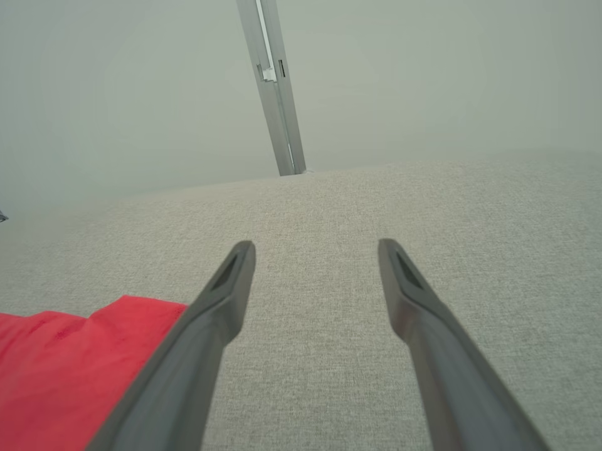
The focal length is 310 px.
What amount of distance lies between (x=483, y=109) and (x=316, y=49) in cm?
38.8

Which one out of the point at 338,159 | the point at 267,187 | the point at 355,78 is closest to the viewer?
the point at 267,187

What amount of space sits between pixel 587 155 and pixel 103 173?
1054 millimetres

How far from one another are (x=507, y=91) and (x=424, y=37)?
21.5 cm

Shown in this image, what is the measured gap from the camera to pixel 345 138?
75.0 centimetres

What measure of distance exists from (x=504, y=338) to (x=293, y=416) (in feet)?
0.459

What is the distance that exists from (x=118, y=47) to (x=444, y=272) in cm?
81.1

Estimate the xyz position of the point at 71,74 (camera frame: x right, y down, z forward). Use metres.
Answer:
(-0.552, -0.364, 0.726)

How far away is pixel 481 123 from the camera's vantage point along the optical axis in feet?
2.246

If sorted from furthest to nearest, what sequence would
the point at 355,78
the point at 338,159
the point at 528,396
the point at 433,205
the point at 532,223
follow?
the point at 338,159
the point at 355,78
the point at 433,205
the point at 532,223
the point at 528,396

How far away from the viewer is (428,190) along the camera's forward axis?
1.161 feet

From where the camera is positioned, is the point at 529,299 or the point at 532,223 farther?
the point at 532,223

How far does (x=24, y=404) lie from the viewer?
182 millimetres

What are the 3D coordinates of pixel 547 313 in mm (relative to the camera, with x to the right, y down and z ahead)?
(165, 59, 201)

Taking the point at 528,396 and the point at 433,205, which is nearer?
the point at 528,396

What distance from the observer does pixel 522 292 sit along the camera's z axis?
0.714ft

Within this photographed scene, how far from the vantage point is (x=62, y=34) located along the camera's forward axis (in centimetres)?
68.0

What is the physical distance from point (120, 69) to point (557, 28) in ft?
3.045

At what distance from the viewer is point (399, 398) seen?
6.93 inches

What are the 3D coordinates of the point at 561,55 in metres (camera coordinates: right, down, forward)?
(0.525, -0.344, 0.591)

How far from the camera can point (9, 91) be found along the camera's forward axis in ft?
2.509

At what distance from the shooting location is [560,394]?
16.2 cm

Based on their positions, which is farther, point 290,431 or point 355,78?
point 355,78
